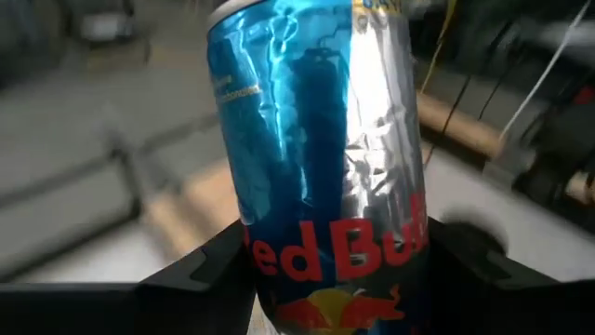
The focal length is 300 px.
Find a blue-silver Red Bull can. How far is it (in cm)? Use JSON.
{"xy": [310, 56], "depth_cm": 5.7}
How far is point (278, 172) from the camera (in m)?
0.07
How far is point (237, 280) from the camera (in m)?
0.07
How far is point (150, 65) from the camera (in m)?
2.53
